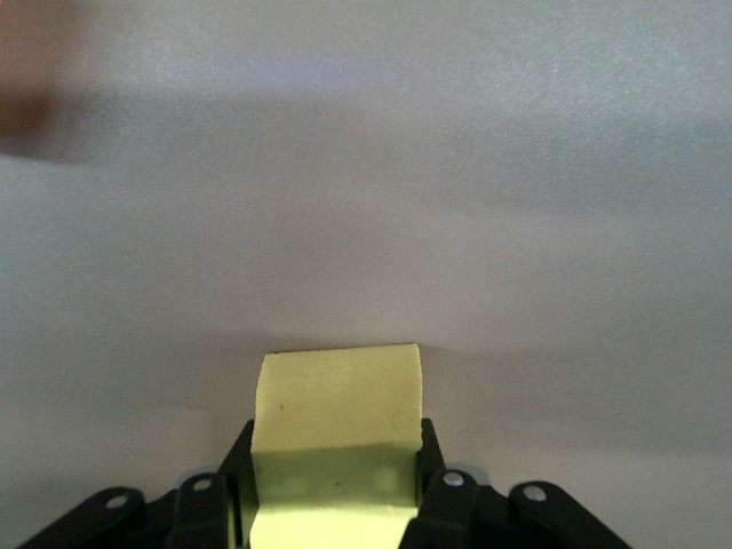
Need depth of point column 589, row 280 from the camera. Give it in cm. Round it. About 17 cm
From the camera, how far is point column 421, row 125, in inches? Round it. About 6 in
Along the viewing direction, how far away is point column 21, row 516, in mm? About 216 mm
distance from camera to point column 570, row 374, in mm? About 185 mm
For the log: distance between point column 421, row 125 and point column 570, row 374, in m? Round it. About 0.12 m
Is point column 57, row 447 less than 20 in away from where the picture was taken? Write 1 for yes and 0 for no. 1
